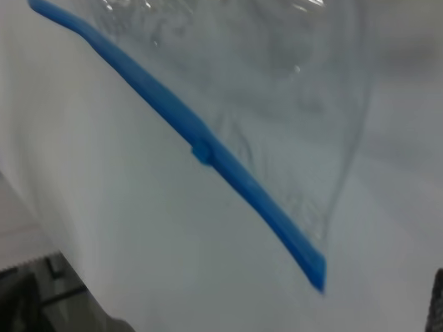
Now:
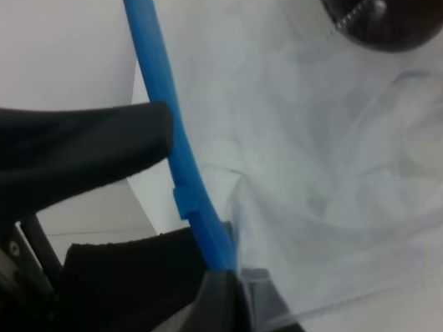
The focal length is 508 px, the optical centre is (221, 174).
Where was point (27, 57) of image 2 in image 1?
out of view
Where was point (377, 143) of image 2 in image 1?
[145, 54]
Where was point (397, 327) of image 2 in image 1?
[196, 228]
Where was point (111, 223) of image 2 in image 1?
[19, 220]
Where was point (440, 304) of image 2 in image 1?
[216, 193]
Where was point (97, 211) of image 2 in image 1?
[0, 211]
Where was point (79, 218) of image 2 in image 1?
out of view
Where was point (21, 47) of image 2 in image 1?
out of view
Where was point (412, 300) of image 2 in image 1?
[199, 198]
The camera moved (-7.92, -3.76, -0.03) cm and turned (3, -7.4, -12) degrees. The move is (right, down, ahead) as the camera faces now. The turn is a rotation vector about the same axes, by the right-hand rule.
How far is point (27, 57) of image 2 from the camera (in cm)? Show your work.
Match in image 1: out of view, so can't triangulate
Depth: about 70.1 cm
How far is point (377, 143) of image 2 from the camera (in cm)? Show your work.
Match in image 1: (145, 54)
Lens distortion: small
Corrected for the turn = (145, 54) rotated by (-3, 7.4, 12) degrees = (234, 76)
Shift in x = 234 - 377 = -143 px
Pixels from centre = 234 - 221 = 13 px
Depth = (focal length * move right - pixels from centre * move ahead) / shift = (508 * (-7.92) - 13 * (-0.03)) / (-143) = (-4023.36 - (-0.39)) / (-143) = -4022.97 / (-143) = 28.1 cm
